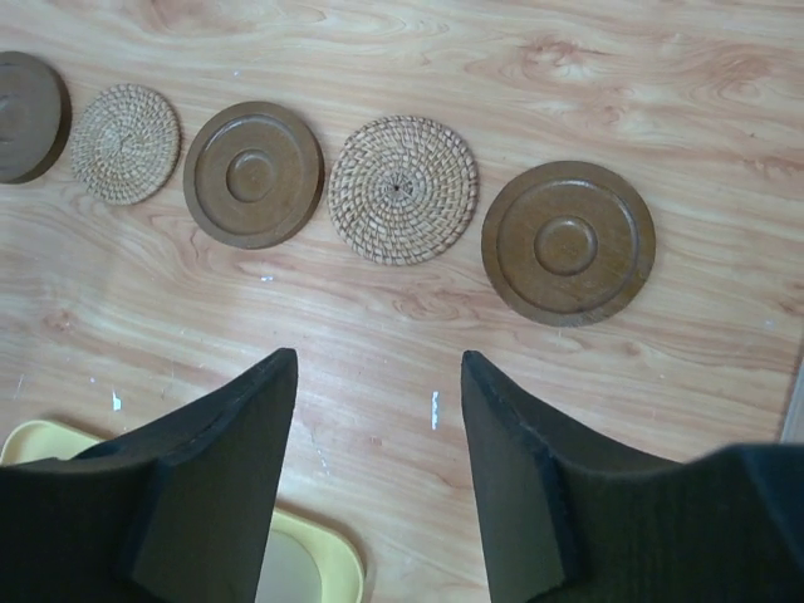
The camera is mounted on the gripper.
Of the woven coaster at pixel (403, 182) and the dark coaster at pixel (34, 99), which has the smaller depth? The woven coaster.
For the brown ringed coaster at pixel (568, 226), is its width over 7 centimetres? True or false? True.
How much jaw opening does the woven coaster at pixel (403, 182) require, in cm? 10.5 centimetres.
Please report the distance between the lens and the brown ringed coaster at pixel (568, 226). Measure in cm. 32.0 centimetres.
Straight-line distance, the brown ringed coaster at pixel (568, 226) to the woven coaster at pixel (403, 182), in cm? 11.6 centimetres.
